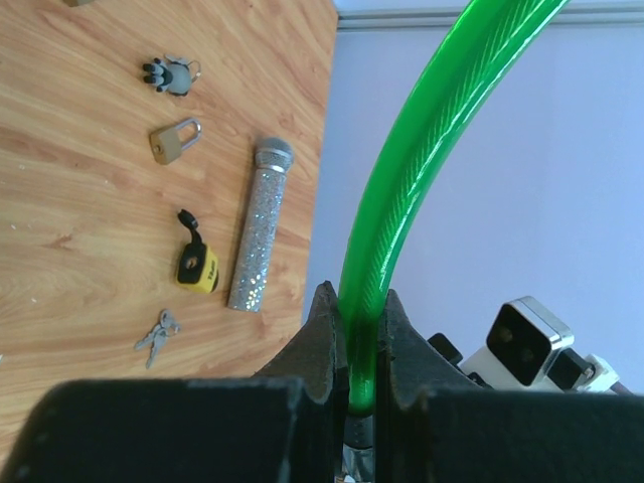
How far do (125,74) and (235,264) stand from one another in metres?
0.262

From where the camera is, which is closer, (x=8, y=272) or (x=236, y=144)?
(x=8, y=272)

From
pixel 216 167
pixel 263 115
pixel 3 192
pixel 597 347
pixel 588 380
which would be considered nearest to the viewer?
pixel 588 380

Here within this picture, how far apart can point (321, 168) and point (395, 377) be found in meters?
0.844

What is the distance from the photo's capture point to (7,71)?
0.298 meters

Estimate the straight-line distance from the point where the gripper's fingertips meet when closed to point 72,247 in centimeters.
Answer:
28.9

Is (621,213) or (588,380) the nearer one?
(588,380)

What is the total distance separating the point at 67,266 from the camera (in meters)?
0.351

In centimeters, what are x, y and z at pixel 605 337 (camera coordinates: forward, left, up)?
(69.6, -48.6, -16.6)

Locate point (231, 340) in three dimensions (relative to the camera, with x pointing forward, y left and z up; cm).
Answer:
(58.6, 11.7, -13.1)

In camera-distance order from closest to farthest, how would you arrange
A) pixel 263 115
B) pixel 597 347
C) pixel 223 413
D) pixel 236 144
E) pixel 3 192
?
pixel 223 413 → pixel 3 192 → pixel 236 144 → pixel 263 115 → pixel 597 347

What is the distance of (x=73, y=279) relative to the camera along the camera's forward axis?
35.6 cm

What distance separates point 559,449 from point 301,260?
766 mm

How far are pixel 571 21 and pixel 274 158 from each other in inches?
24.73

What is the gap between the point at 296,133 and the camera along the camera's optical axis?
2.362ft

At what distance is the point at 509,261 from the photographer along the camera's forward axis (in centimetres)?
76.2

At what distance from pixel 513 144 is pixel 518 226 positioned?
6.14 inches

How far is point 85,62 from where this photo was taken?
0.349m

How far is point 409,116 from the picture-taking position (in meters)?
0.078

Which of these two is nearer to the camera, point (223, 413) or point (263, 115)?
point (223, 413)

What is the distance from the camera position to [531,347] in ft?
0.827

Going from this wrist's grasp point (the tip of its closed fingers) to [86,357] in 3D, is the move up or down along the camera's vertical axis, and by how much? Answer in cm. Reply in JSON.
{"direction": "down", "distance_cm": 7.6}

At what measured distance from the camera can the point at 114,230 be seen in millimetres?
389

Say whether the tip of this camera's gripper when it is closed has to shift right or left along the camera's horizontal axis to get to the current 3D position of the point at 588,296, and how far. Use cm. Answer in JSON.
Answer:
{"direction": "right", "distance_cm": 45.0}

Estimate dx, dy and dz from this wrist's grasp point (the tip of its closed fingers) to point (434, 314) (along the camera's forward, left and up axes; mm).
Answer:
(649, -196, -118)

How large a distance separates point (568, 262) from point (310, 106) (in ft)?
1.741

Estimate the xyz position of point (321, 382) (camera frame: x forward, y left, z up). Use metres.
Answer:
(0.073, 0.000, -0.024)
